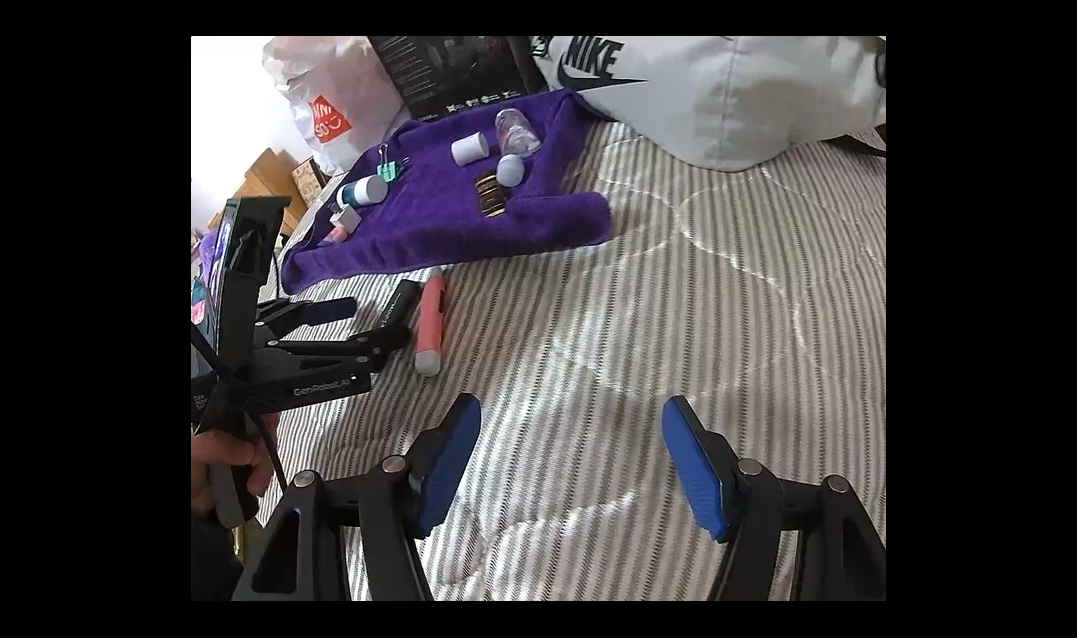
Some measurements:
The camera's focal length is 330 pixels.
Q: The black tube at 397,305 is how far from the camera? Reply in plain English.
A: Roughly 23.8 cm.
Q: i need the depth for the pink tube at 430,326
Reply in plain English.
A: Maybe 21.6 cm.
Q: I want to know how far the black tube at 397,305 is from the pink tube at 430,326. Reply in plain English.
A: Best guess: 4.4 cm.
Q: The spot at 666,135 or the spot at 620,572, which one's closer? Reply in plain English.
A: The nearer one is the spot at 620,572.
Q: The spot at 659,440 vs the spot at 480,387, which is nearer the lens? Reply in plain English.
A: The spot at 659,440.
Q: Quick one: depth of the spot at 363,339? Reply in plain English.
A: About 18.7 cm.
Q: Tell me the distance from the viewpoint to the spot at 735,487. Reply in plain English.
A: Around 6.2 cm.
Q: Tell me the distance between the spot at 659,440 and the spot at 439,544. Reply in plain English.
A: Straight line: 13.7 cm.
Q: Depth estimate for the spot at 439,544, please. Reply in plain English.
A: 15.0 cm or so.
